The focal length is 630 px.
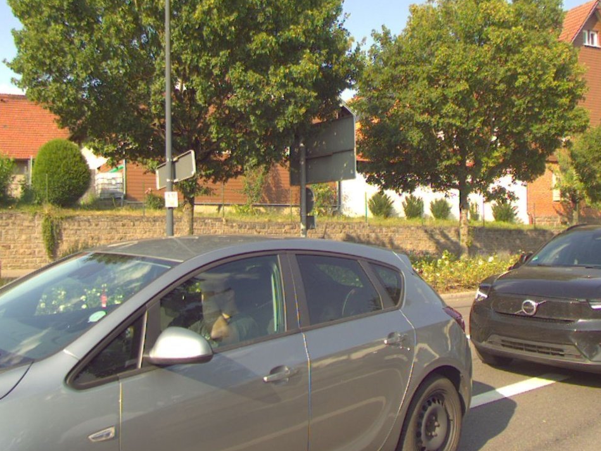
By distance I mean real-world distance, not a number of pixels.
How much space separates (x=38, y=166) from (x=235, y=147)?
455 inches

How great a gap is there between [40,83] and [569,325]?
432 inches

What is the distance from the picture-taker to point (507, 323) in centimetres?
657

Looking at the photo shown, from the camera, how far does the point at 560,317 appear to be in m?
6.20

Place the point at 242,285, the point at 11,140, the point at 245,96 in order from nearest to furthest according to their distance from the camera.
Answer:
the point at 242,285
the point at 245,96
the point at 11,140

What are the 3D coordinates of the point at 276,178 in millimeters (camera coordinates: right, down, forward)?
(-1129, -2058, 28604)

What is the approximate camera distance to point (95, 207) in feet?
76.6

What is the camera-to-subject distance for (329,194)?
29128mm

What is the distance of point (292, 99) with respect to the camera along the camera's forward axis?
39.4 feet

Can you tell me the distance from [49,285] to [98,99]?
9.31 metres

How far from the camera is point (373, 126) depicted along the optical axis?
727 inches

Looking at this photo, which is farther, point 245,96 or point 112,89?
point 112,89

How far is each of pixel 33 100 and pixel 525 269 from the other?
434 inches

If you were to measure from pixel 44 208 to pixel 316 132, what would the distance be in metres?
11.4

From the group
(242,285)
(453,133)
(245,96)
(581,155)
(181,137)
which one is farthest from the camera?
(581,155)

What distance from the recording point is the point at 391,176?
1951 centimetres

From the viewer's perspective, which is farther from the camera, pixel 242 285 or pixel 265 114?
pixel 265 114

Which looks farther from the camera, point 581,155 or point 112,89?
point 581,155

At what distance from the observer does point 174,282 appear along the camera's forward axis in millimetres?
2810

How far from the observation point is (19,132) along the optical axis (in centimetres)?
3828

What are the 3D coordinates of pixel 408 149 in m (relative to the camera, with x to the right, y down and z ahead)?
(3.07, -2.08, 18.33)

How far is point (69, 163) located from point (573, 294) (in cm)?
1934

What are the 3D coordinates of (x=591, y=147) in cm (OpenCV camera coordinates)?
(1152, -298, 2598)
